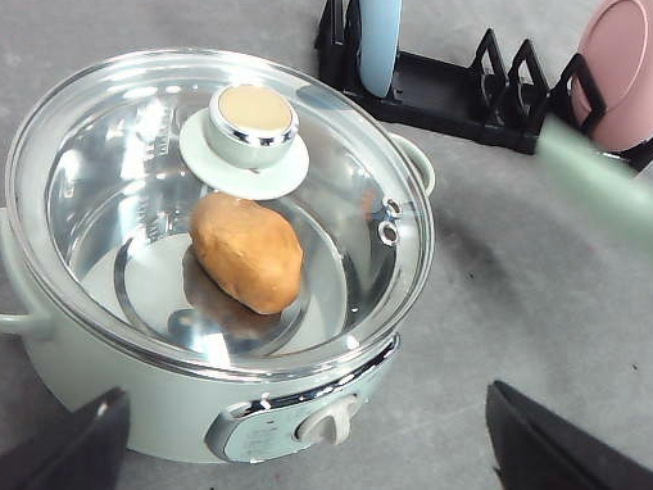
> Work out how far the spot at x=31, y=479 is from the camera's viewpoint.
86 mm or so.
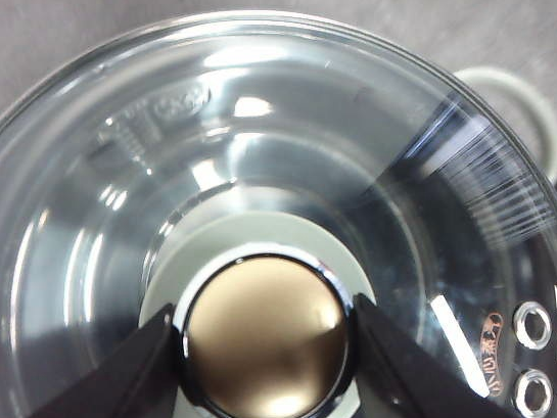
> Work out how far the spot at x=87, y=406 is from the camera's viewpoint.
77 mm or so.
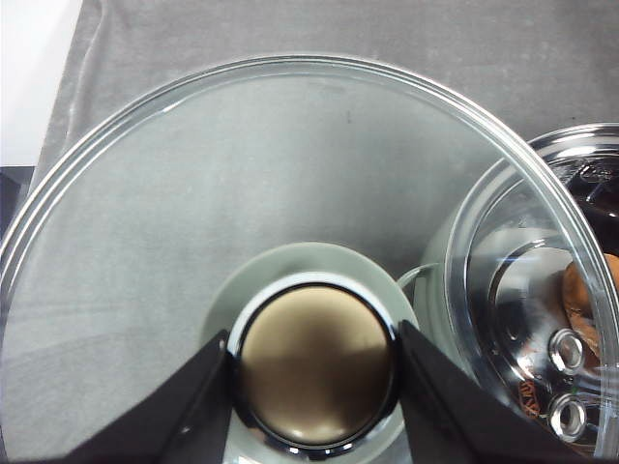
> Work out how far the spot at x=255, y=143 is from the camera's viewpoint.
499 mm or so.
